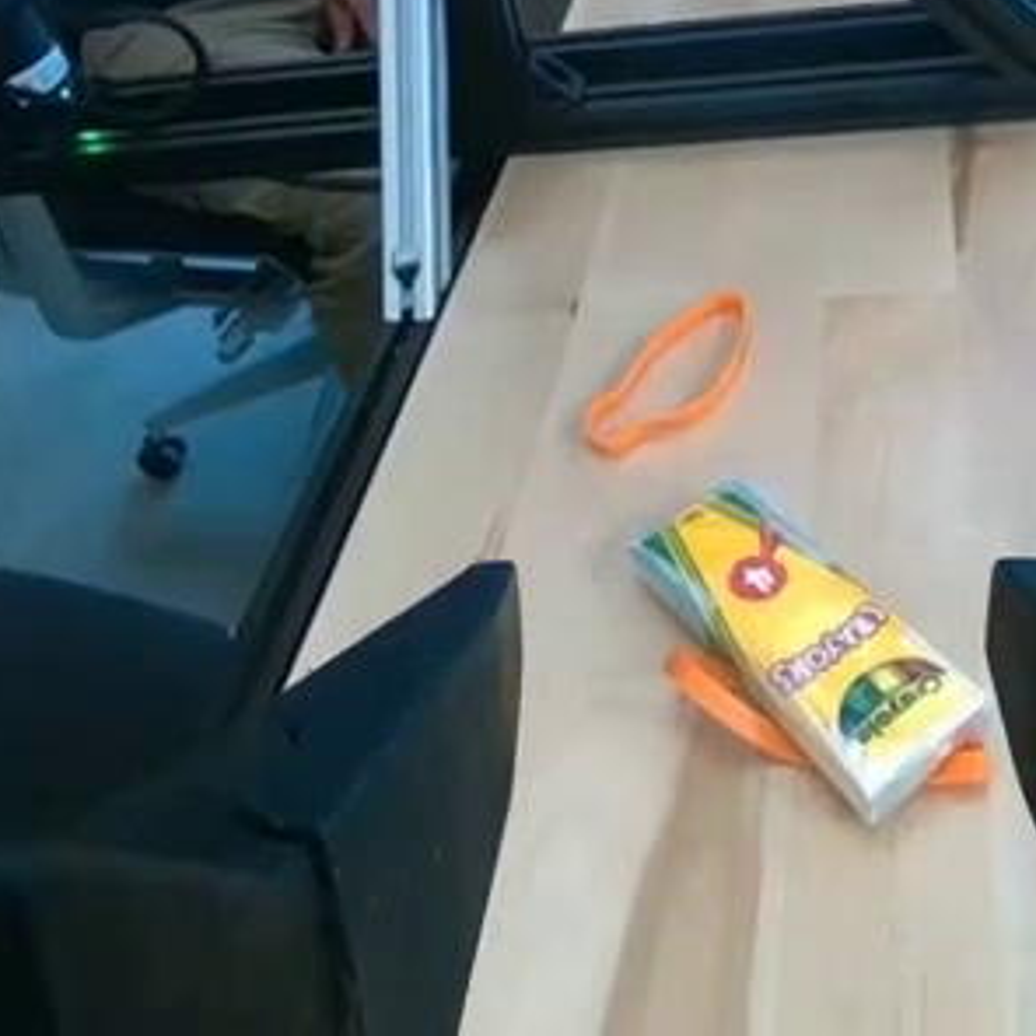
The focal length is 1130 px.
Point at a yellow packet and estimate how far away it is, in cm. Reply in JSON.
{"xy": [852, 684], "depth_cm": 26.1}
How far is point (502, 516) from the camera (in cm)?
33.9
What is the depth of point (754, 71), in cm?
48.6
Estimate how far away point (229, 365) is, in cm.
172.2
